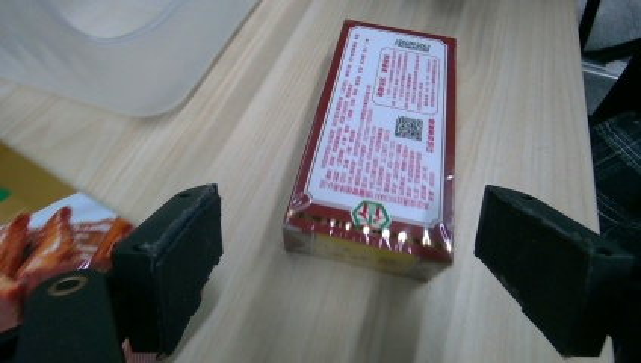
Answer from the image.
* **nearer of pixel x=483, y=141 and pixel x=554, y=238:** pixel x=554, y=238
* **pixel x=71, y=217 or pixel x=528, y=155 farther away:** pixel x=528, y=155
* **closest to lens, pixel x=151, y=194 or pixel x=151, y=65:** pixel x=151, y=194
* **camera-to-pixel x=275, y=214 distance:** 14 cm
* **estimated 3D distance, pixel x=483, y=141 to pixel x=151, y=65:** 18 cm
